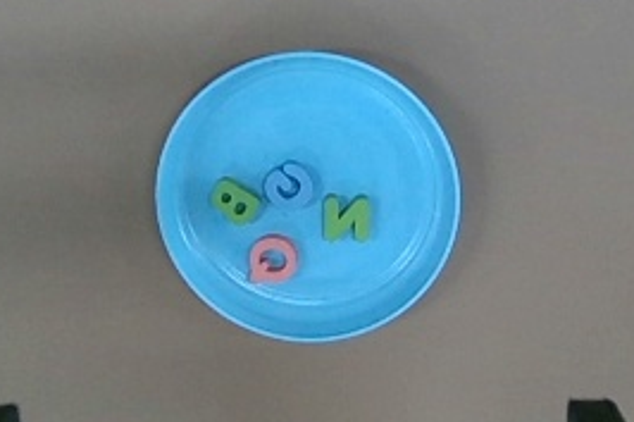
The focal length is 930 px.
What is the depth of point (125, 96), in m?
0.613
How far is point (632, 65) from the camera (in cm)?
59.8
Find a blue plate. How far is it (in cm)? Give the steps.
Position in the image: (306, 187)
Opposite edges: (158, 197), (458, 197)
Size in the image = 458 - 158 = 300 px
Real size: about 19.6 cm
Depth = focal length * real size / size in the image = 930 * 19.6 / 300 = 60.8 cm
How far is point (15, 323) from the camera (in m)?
0.648
